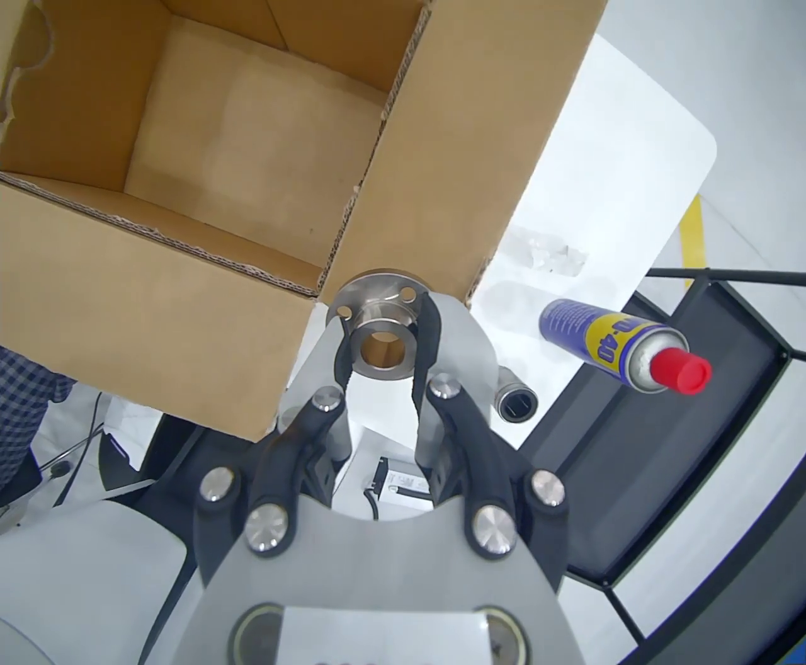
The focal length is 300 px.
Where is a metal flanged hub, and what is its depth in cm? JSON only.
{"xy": [379, 305], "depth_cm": 12.8}
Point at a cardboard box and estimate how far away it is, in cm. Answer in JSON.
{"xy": [203, 167], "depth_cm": 35.4}
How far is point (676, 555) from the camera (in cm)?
129.9
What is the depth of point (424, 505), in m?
1.085
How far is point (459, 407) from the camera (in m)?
0.085
